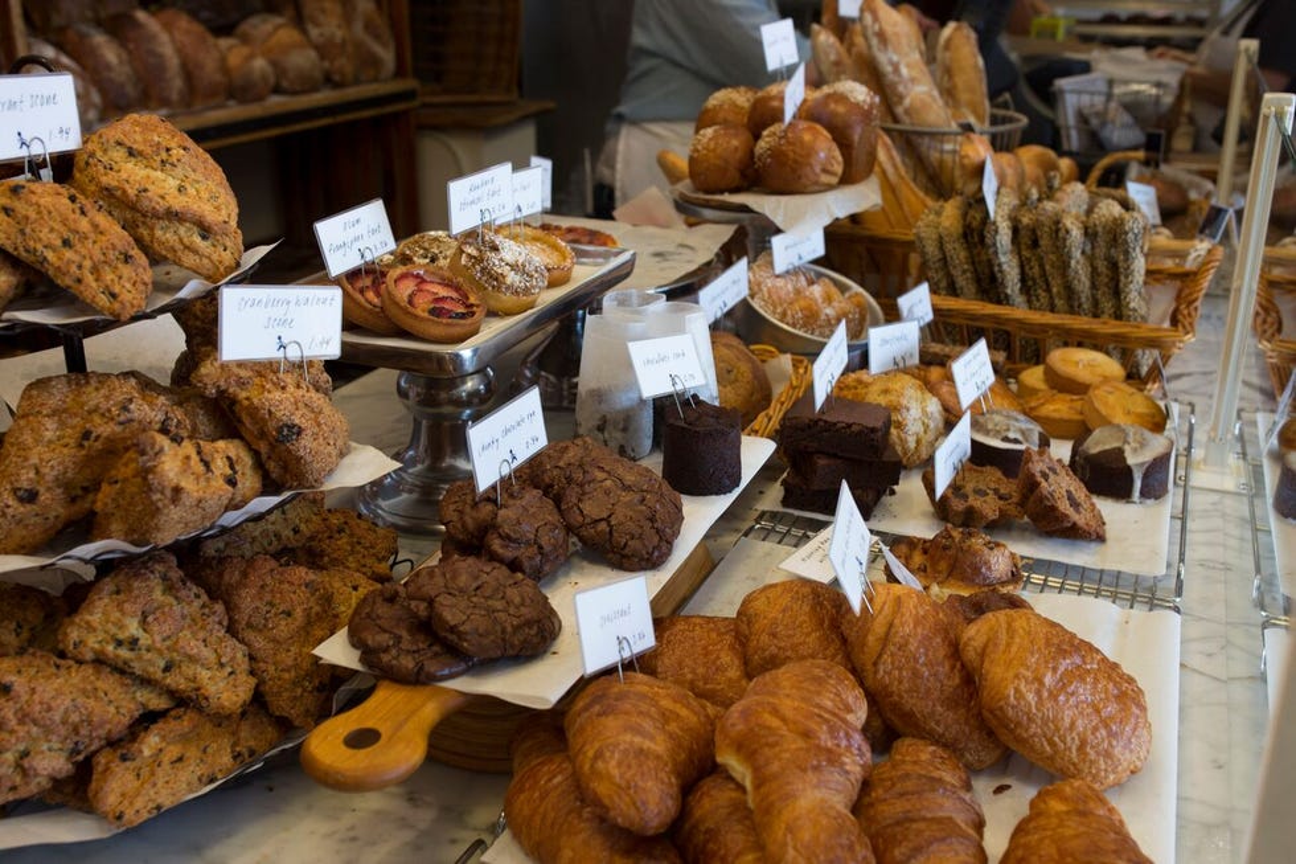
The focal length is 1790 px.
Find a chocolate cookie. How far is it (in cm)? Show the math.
Position in the image: (484, 607)
Opposite edges: (409, 578), (557, 635)
Size in the image = sqrt((557 - 409)**2 + (635 - 578)**2) = 159 px
Real size ~ 10.3 cm
Distance from the camera = focal length * real size / size in the image = 1790 * 10.3 / 159 = 116.0 cm
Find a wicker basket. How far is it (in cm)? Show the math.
Position in the image: (1087, 330)
Opposite edges: (939, 340), (1201, 301)
Size in the image = sqrt((1201 - 939)**2 + (340 - 301)**2) = 265 px
Real size ~ 27.0 cm
Distance from the camera = focal length * real size / size in the image = 1790 * 27.0 / 265 = 182.4 cm
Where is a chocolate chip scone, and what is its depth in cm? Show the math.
Position in the image: (163, 192)
Opposite edges: (97, 130), (237, 262)
Size in the image = sqrt((237 - 97)**2 + (262 - 130)**2) = 192 px
Real size ~ 12.4 cm
Distance from the camera = focal length * real size / size in the image = 1790 * 12.4 / 192 = 115.6 cm
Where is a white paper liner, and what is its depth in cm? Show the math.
Position in the image: (561, 596)
Opposite edges: (347, 667), (771, 453)
Size in the image = sqrt((771 - 347)**2 + (667 - 453)**2) = 475 px
Real size ~ 31.1 cm
Distance from the camera = focal length * real size / size in the image = 1790 * 31.1 / 475 = 117.2 cm
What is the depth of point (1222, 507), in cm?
165.1
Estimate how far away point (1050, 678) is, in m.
1.14
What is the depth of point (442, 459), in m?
1.55
